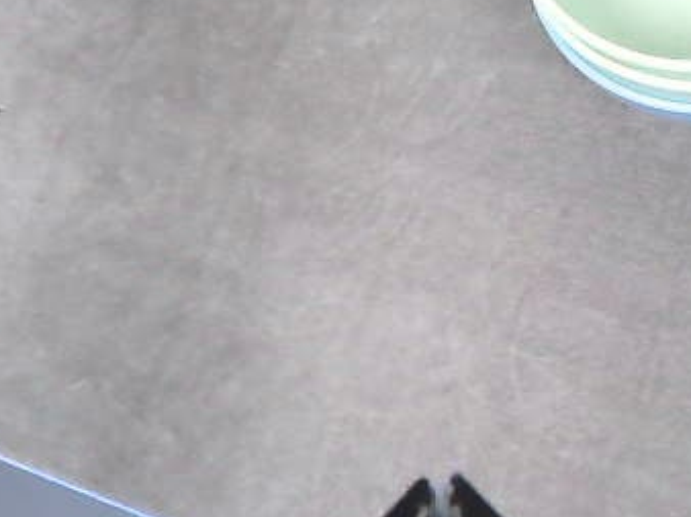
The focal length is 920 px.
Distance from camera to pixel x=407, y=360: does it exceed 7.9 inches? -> yes
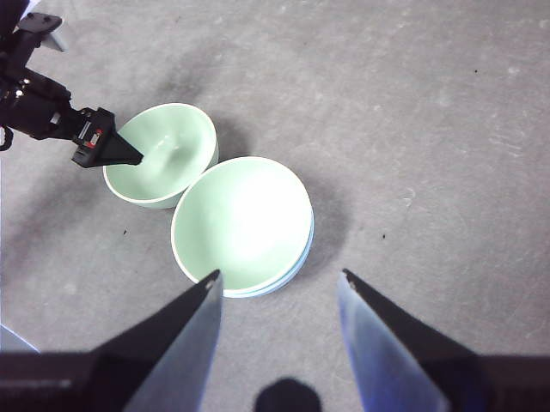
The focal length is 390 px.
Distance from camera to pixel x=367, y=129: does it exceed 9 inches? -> yes
